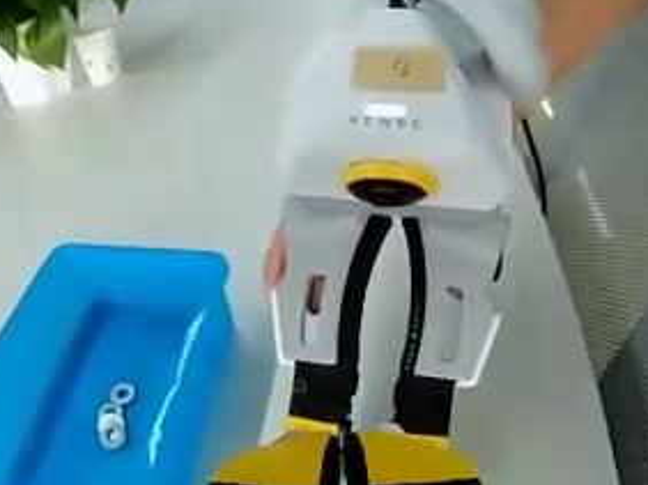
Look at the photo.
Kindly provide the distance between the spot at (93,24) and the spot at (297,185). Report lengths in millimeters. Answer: ~629 millimeters
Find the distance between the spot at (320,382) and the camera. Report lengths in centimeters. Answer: ~17.6 centimeters
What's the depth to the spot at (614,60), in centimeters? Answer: ~31.4 centimeters
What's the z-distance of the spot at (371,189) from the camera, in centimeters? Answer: ~13.2 centimeters
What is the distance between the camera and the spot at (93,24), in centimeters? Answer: ~59.2 centimeters
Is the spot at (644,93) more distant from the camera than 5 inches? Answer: Yes
